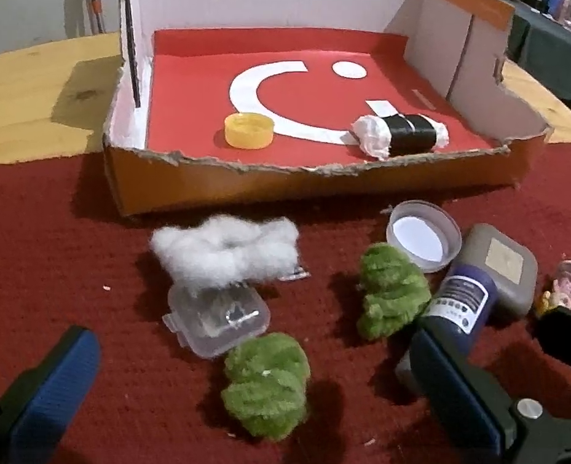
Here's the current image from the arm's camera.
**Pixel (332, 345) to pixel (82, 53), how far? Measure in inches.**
14.9

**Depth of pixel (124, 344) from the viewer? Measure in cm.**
13.9

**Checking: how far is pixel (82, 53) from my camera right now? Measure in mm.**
328

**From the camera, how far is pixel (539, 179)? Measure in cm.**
25.9

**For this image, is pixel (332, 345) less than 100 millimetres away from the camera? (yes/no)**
No.

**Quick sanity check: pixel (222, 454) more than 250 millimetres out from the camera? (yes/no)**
No.

